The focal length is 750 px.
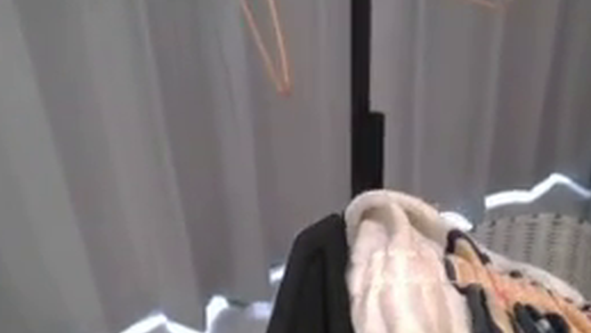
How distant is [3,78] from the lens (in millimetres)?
1268

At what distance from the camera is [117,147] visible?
1.418 meters

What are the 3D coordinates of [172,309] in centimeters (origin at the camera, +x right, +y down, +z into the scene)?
(-27.3, 31.9, 161.7)

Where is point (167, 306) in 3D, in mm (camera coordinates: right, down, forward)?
(-283, 314, 1617)

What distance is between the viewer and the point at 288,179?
1618mm

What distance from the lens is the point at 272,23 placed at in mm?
1442

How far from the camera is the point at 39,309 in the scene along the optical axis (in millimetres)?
1489

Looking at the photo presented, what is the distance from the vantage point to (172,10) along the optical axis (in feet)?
4.417

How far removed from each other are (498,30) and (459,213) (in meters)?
0.470

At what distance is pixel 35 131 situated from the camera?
1326 millimetres

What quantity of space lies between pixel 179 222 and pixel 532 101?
0.972 metres

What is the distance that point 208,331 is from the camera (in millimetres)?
1629

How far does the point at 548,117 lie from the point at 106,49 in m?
1.185

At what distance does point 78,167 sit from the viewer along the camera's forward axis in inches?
55.00

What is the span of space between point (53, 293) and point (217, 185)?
0.402 m

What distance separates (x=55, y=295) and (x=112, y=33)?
55.0 cm

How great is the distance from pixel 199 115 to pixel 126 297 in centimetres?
43.8

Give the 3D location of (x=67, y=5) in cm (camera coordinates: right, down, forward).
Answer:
(-38.1, -26.5, 127.2)
